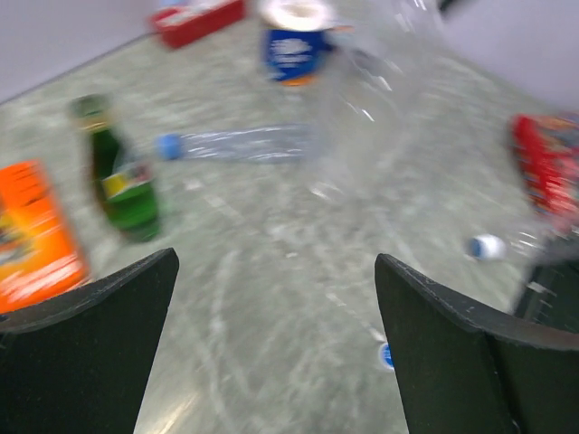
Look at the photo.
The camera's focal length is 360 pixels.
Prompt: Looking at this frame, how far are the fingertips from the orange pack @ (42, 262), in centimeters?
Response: ~33.9 centimeters

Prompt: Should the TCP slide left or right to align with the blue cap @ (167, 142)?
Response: left

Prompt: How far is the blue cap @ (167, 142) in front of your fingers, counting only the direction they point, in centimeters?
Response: ~29.1 centimeters

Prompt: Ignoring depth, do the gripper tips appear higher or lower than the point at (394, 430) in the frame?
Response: higher

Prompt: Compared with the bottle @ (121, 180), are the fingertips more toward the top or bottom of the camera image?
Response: bottom

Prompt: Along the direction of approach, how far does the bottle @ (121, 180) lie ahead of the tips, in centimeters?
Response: ~15.1 centimeters

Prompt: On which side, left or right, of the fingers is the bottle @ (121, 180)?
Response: left

